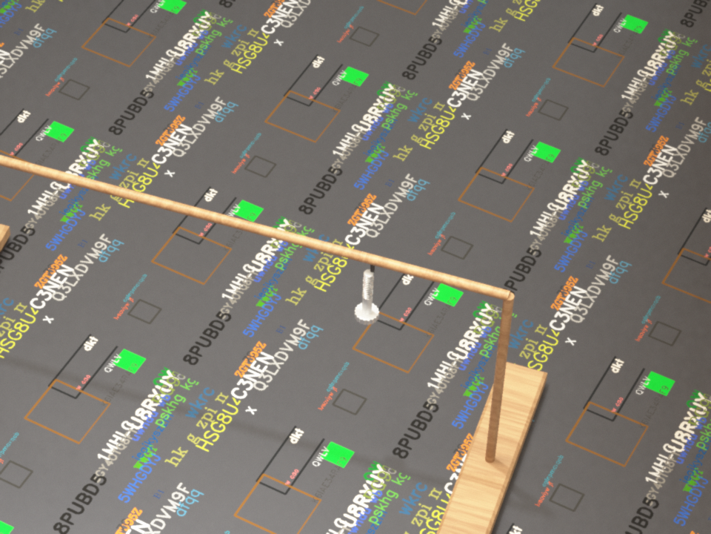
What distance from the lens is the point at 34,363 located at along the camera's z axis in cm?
154.4

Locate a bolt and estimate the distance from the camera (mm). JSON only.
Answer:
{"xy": [366, 308], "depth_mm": 1415}

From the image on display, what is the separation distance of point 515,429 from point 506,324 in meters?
0.135

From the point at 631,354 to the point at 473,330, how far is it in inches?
4.06

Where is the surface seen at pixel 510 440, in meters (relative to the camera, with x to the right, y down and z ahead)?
(0.096, 0.108, 1.499)

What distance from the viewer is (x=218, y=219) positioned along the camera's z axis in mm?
1406

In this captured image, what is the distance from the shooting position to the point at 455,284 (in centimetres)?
137.9

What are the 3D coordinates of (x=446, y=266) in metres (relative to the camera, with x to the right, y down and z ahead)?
(0.060, 0.000, 1.610)

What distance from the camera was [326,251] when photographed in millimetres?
1394

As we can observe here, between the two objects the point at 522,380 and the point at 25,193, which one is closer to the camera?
the point at 522,380

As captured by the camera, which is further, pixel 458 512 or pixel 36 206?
pixel 36 206

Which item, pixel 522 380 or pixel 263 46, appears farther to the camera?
pixel 263 46

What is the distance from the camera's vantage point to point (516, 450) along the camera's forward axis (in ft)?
4.904

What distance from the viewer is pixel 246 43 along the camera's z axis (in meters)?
1.749

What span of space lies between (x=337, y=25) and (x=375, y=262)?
1.364ft

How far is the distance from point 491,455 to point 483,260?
179mm

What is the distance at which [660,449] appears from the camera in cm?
151.3

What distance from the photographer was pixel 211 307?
158.0cm
